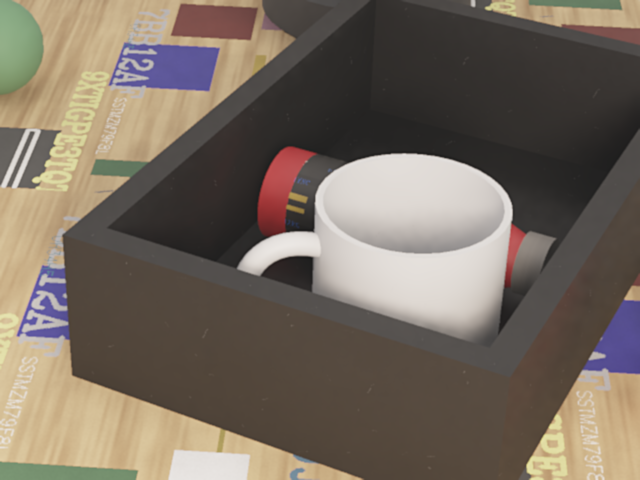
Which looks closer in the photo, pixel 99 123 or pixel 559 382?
pixel 559 382

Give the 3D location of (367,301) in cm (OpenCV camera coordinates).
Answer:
(2.0, 2.5, 64.6)

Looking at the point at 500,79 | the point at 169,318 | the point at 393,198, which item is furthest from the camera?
the point at 500,79

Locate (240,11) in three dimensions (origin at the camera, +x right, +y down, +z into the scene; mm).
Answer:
(-52, -149, 1021)

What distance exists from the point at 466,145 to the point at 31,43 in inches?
9.96

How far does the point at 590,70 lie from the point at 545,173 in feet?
0.20

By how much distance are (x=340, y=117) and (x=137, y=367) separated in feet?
0.81

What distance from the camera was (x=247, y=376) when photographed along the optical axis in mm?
648

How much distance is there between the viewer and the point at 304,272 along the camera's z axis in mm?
766

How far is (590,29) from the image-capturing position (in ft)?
3.33

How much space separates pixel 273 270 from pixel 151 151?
0.14 m

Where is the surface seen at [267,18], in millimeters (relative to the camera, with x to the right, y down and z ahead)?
(-34, -143, 1013)

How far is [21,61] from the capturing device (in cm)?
88.7

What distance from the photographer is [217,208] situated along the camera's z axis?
757 millimetres

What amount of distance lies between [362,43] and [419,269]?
26.8 centimetres

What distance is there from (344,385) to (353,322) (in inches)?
1.17

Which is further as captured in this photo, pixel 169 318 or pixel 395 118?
pixel 395 118

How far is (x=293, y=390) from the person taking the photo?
64.0 cm

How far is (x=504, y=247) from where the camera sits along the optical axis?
25.77 inches

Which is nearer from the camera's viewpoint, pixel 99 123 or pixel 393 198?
pixel 393 198

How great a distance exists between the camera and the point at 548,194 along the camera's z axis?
2.740 ft

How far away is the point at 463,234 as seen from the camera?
70.5 centimetres

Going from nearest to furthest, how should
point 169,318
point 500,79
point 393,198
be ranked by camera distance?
point 169,318 < point 393,198 < point 500,79
